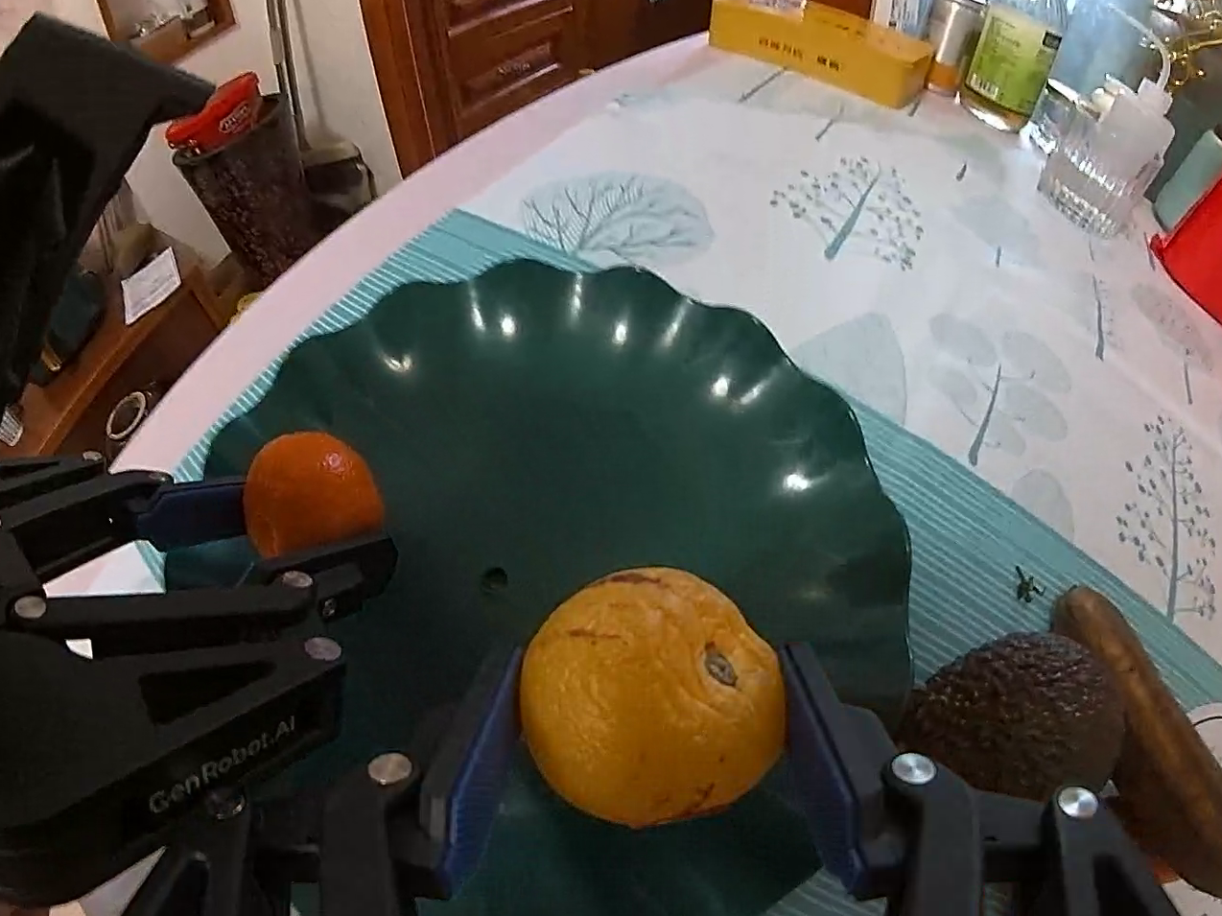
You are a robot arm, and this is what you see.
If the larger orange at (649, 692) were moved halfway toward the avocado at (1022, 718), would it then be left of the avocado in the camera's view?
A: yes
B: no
A
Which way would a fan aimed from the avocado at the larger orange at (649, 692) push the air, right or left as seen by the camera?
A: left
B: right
A
